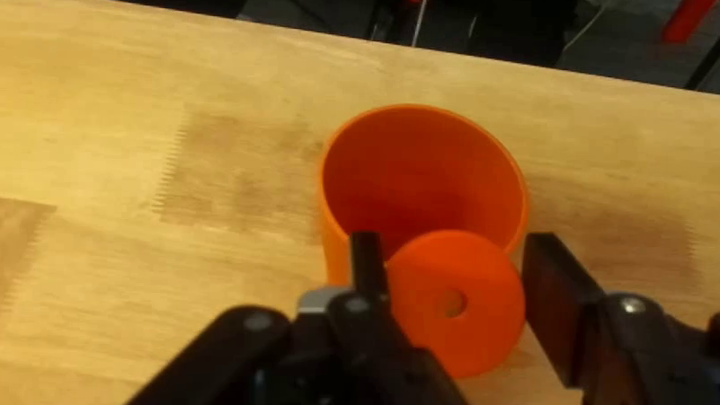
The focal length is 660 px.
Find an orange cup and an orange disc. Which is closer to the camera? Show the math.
Orange cup: pixel (420, 175), depth ≈ 28.3 cm
Orange disc: pixel (451, 274), depth ≈ 16.2 cm
Comparison: 16.2 < 28.3
Closer to the camera: orange disc
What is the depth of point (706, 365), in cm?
10.9
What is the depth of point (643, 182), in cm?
35.5
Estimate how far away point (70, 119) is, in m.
0.345
